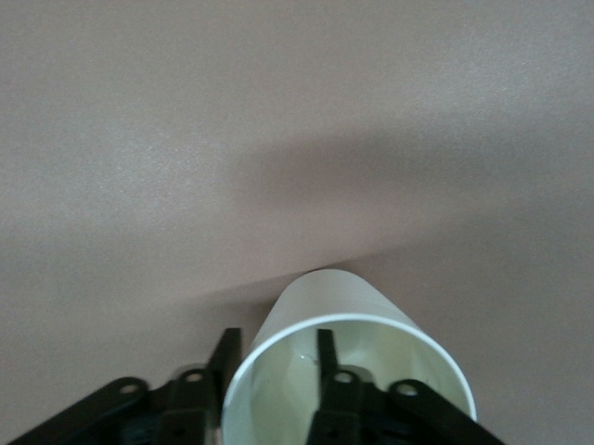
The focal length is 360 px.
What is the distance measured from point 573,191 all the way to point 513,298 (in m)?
0.062

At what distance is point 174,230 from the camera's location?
179 mm

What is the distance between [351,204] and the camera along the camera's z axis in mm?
180

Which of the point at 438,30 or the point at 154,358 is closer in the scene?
the point at 438,30

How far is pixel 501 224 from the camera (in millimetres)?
184

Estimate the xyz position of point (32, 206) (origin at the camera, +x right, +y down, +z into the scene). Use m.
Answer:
(-0.132, -0.010, 0.175)

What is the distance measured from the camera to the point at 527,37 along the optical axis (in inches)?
6.69

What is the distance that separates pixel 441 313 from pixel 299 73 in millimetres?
142

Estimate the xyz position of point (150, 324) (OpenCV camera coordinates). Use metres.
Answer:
(-0.078, 0.051, 0.187)

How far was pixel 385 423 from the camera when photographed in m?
0.105

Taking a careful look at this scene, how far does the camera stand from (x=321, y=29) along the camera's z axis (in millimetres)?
167

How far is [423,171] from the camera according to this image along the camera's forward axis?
0.178 m

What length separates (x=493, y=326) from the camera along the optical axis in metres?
0.193

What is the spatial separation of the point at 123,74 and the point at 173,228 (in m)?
0.076

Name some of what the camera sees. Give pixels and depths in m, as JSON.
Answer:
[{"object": "cup", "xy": [343, 297], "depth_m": 0.128}]

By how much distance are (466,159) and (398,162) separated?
3.4cm

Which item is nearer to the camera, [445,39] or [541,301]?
[445,39]
